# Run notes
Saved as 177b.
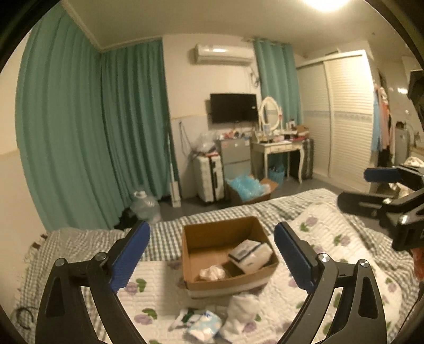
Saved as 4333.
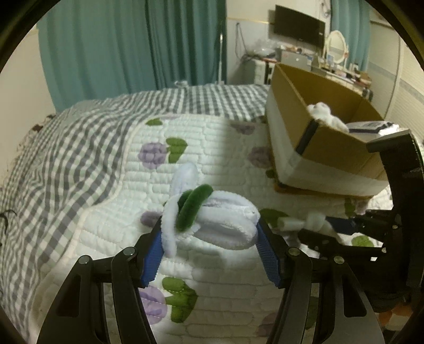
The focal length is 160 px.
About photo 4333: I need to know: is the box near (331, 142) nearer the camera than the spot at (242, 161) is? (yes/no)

Yes

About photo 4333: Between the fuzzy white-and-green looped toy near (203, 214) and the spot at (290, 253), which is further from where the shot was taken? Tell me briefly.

The fuzzy white-and-green looped toy near (203, 214), by depth.

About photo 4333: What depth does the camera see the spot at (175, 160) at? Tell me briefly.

It's roughly 0.7 ft from the lens.

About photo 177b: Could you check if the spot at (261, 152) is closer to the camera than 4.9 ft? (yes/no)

No

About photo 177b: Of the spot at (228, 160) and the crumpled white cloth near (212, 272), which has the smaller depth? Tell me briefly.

The crumpled white cloth near (212, 272), I think.

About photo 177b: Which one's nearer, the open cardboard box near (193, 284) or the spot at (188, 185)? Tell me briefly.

The open cardboard box near (193, 284) is nearer.

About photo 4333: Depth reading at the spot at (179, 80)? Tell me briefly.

Depth: 5.7 ft.

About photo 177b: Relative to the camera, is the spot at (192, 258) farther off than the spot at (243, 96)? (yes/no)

No

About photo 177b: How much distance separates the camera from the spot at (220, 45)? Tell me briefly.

I'd estimate 5.9 ft.

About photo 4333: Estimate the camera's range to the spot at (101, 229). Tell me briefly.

0.4 ft from the camera.

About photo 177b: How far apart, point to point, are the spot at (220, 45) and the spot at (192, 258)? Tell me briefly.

Just about 8.5 ft.

